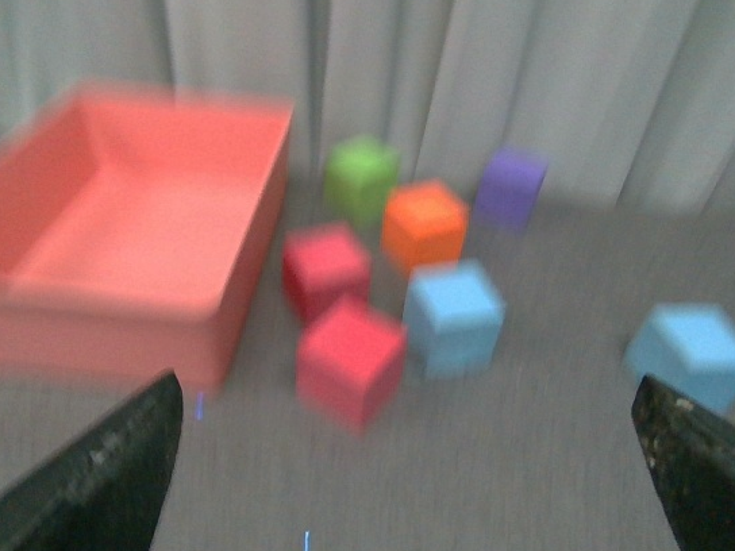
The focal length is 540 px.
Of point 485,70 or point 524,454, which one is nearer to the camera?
point 524,454

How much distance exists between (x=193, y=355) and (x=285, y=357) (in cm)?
9.1

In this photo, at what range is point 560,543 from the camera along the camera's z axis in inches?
13.59

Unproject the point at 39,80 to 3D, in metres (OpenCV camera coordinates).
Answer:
(-0.411, -0.245, 0.668)

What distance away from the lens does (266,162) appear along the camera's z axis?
62.9cm

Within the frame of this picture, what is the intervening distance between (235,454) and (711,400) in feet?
1.218

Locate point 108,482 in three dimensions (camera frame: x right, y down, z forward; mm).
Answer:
(-36, 29, 72)

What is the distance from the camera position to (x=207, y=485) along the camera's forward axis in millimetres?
352

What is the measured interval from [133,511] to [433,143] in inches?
25.02

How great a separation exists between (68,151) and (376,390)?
17.14 inches

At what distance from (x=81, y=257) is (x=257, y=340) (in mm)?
213

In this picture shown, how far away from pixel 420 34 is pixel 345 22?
90 mm

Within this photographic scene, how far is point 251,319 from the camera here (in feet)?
1.561

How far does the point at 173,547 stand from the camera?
32.0 centimetres

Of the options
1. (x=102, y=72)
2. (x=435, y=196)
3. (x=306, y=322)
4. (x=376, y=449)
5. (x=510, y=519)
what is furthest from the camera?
(x=102, y=72)

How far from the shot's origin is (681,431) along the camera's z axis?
0.086 metres

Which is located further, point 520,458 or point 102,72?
point 102,72

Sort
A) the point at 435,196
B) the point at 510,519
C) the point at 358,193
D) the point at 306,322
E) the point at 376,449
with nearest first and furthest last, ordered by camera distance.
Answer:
1. the point at 510,519
2. the point at 376,449
3. the point at 306,322
4. the point at 435,196
5. the point at 358,193

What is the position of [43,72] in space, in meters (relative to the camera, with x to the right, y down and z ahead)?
(-0.401, -0.252, 0.660)

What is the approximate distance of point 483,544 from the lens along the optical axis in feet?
1.116

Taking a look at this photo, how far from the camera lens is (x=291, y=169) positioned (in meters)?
0.694

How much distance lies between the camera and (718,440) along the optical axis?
80mm

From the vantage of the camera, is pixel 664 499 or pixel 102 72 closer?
pixel 664 499
